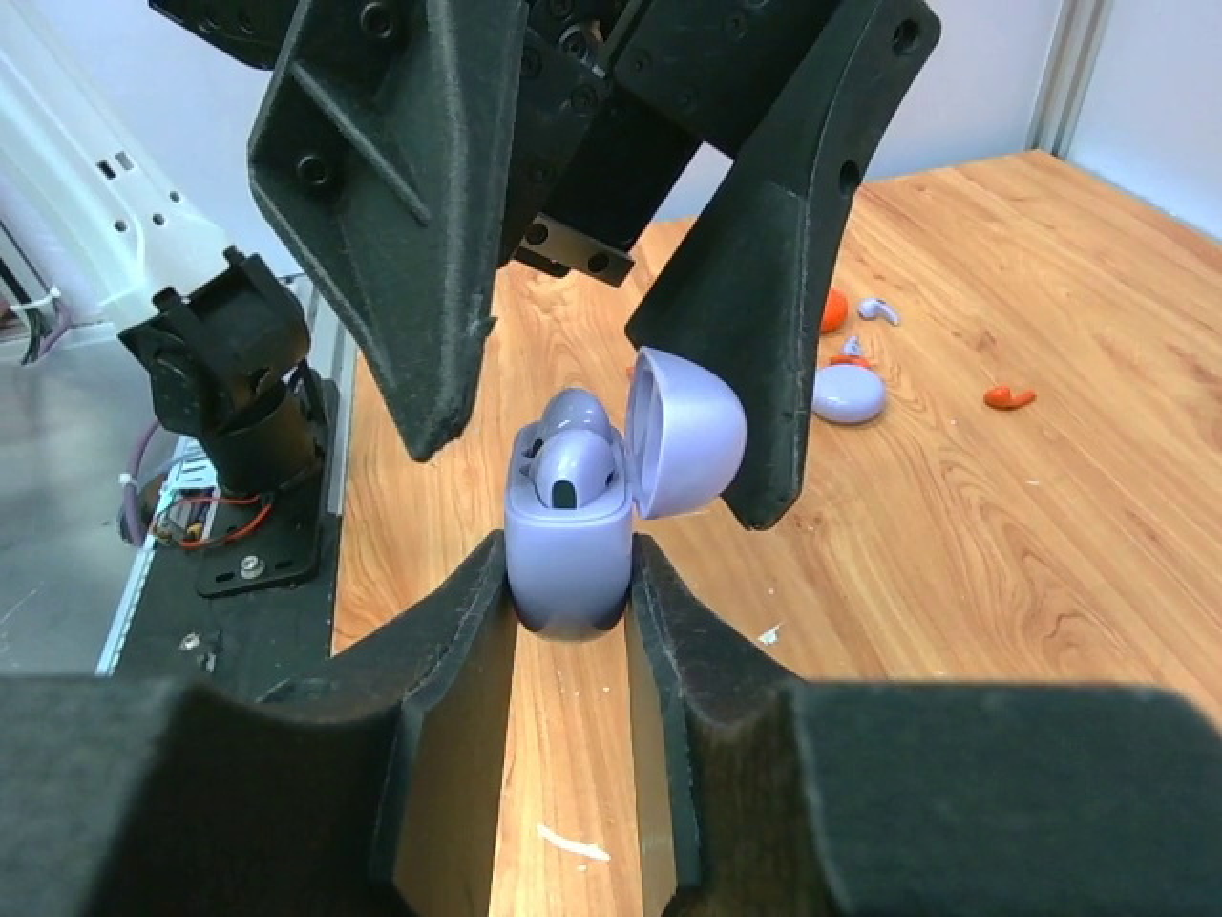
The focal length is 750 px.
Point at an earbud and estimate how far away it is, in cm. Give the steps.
Location: (575, 463)
Edge pixels: (531, 469), (613, 469)
Span in the image = 613 − 531 = 82 px
Actual span ≈ 1.3 cm
Depth = focal length × actual span / span in the image = 750 × 1.3 / 82 = 11.9 cm
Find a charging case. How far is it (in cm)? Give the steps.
Location: (676, 457)
Edge pixels: (512, 595), (697, 367)
Span in the image = √((697 − 512)² + (595 − 367)²) = 294 px
Actual span ≈ 4.6 cm
Depth = focal length × actual span / span in the image = 750 × 4.6 / 294 = 11.7 cm
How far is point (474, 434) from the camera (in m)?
0.520
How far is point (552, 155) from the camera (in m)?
0.166
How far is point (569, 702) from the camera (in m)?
0.360
